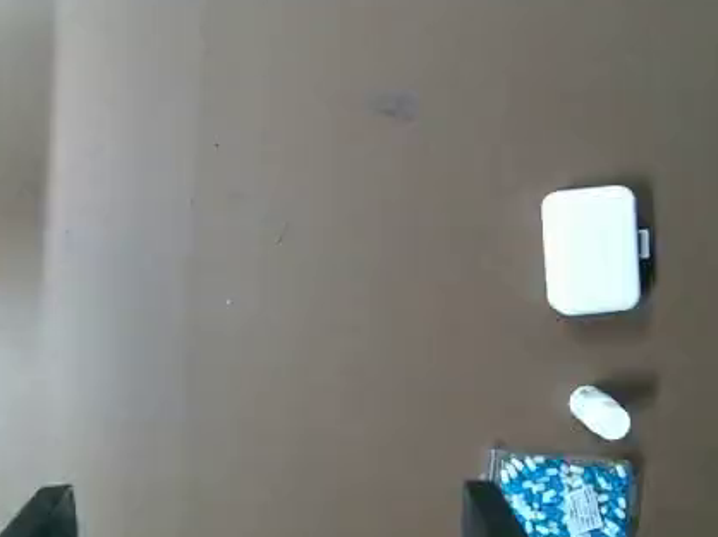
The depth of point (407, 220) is 23.7 inches.
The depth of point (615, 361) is 24.9 inches.
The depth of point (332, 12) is 22.7 inches.
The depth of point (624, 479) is 25.1 inches.
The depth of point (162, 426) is 24.0 inches.
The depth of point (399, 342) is 24.2 inches.
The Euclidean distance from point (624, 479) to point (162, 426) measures 17.0 inches.
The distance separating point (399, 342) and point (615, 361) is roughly 7.9 inches.
